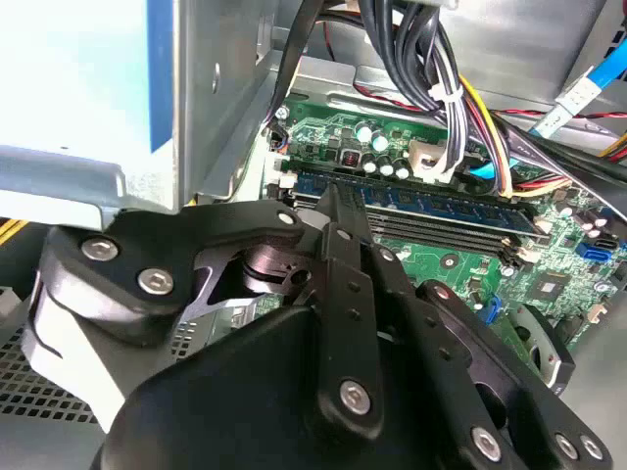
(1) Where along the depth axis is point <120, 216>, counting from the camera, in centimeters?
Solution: ~8.4 cm.
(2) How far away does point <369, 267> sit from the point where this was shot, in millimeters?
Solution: ~120 mm.
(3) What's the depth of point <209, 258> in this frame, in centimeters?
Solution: ~9.3 cm.
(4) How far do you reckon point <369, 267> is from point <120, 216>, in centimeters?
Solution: ~7.1 cm.
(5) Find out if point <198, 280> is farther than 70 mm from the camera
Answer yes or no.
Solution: Yes.
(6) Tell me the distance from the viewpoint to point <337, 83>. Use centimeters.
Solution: ~19.0 cm.
